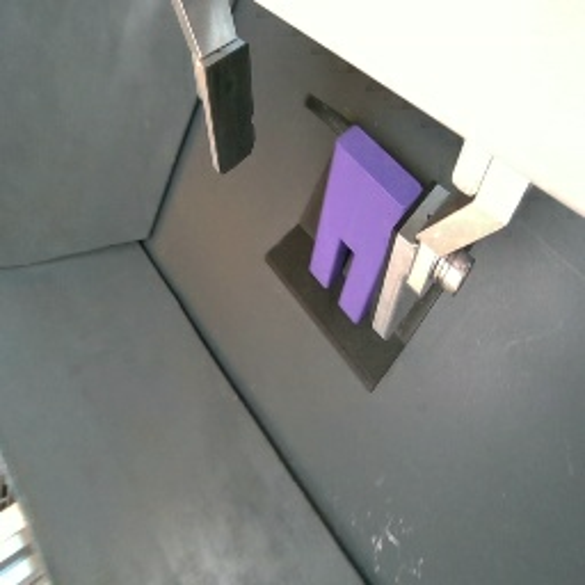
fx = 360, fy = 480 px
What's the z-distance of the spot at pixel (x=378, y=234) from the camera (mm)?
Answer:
Around 219 millimetres.
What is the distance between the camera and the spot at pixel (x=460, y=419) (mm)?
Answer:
Around 266 millimetres.
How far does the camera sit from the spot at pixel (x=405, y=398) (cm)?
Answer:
Around 29 centimetres.
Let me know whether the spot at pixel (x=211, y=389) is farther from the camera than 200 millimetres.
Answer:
Yes.
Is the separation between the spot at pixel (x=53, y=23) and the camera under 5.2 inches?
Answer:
No.
